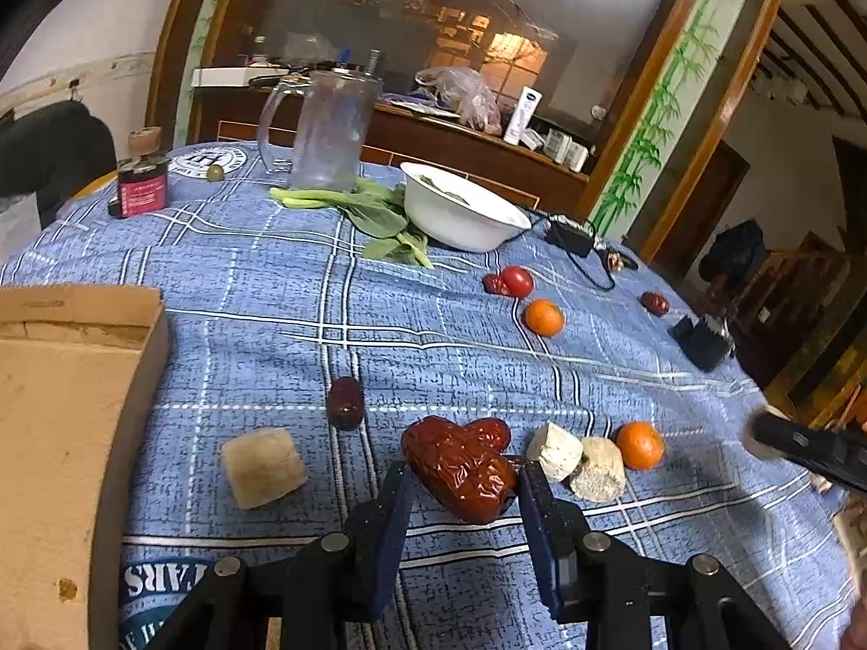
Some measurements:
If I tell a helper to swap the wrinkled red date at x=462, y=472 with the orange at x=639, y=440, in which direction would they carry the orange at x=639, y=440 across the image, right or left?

left

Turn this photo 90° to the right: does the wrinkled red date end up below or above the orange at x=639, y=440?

above

